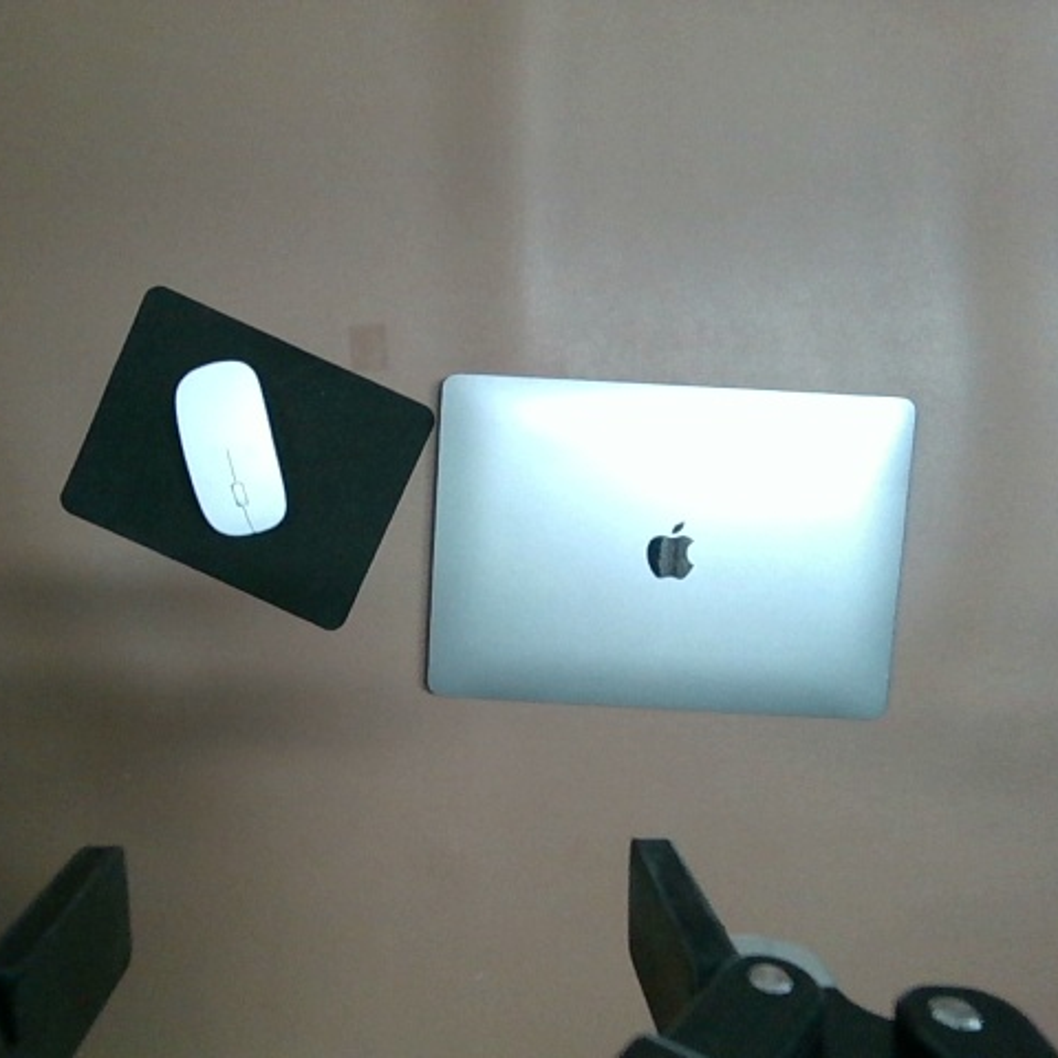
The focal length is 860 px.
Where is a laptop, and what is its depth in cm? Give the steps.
Pixel: (653, 545)
Opposite edges: (436, 534), (900, 559)
Apparent size = √((900 - 436)² + (559 - 534)²) = 465 px
Real size ≈ 30.2 cm
Depth = focal length · real size / apparent size = 860 · 30.2 / 465 = 55.9 cm
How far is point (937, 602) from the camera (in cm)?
55.8
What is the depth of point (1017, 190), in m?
0.534
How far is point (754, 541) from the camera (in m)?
0.552
